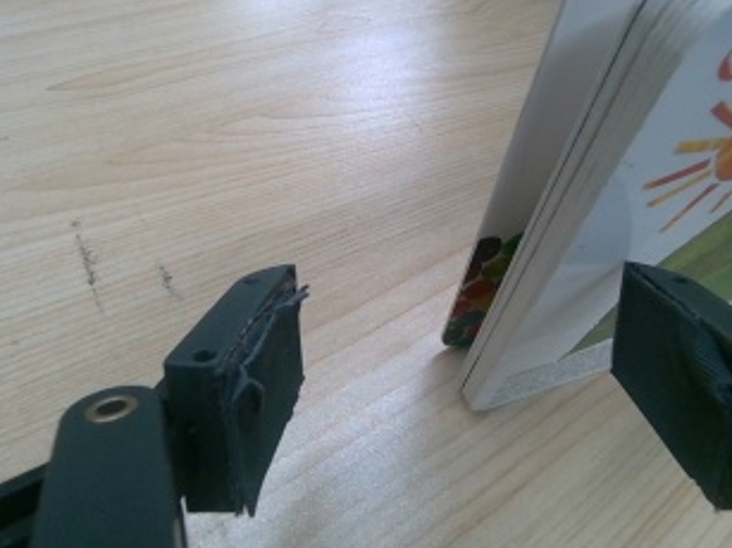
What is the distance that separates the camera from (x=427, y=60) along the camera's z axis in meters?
0.26

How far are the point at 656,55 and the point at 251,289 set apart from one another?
69 mm

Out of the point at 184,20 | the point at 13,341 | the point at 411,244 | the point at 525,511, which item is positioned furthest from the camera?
the point at 184,20

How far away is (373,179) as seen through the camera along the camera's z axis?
20.7 cm

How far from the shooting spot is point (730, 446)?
6.5 cm

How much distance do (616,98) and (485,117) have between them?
0.590 ft

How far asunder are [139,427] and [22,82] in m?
0.23

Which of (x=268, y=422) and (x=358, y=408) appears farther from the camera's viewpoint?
(x=358, y=408)

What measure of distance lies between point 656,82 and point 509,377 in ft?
0.31

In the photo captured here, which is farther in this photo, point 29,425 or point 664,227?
point 29,425

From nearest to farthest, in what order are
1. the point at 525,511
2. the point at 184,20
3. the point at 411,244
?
1. the point at 525,511
2. the point at 411,244
3. the point at 184,20

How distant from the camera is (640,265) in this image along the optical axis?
8.6 centimetres

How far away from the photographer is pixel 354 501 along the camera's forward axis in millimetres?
137

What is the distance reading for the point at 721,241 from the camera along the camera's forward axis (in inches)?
3.87

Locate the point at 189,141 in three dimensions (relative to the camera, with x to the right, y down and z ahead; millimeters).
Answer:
(-71, -54, 213)

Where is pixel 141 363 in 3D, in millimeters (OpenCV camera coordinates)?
(-66, 26, 157)

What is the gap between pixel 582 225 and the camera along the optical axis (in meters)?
0.08

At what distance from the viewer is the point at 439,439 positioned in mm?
148

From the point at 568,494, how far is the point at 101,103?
9.07 inches

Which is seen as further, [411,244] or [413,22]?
[413,22]

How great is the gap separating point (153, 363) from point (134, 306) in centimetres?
2.2

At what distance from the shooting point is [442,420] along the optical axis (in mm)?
151

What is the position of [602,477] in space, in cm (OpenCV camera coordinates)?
(6.7, 5.8, 14.3)
